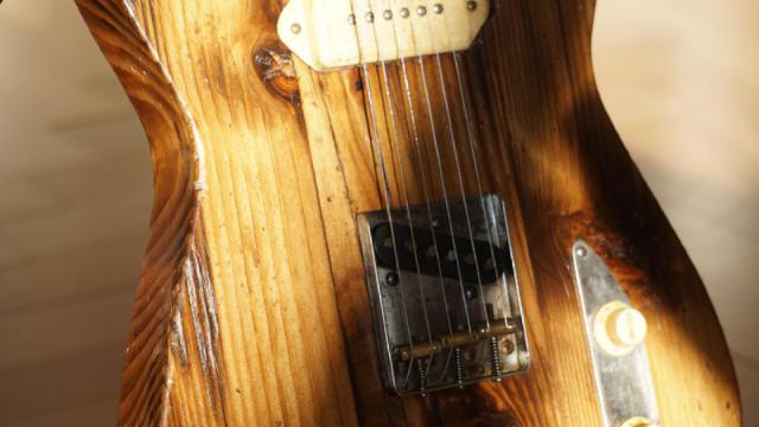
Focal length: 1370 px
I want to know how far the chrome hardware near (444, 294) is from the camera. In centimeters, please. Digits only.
62.2
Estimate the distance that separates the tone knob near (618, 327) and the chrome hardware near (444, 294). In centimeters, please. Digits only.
8.3
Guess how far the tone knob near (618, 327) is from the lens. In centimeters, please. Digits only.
63.1
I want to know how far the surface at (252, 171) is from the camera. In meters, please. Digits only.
0.611
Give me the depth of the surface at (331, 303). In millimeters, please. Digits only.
614
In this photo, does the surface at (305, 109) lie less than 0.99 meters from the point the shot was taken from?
yes
